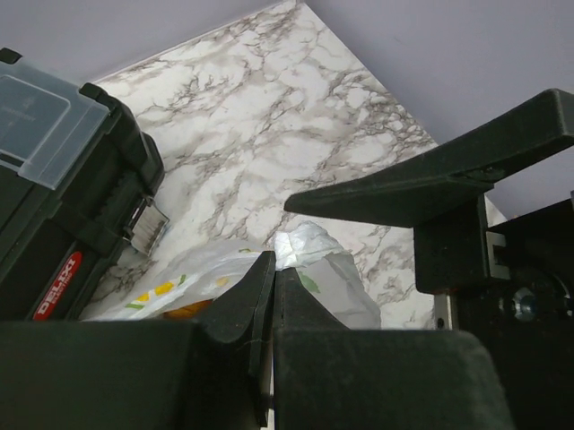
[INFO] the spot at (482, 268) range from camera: 15 cm.
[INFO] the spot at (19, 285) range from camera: 31 cm.
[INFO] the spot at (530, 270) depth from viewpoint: 14 cm.
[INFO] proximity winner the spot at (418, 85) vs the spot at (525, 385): The spot at (525, 385).
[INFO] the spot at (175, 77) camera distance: 64 cm.
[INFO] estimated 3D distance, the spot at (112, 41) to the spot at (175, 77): 11 cm.
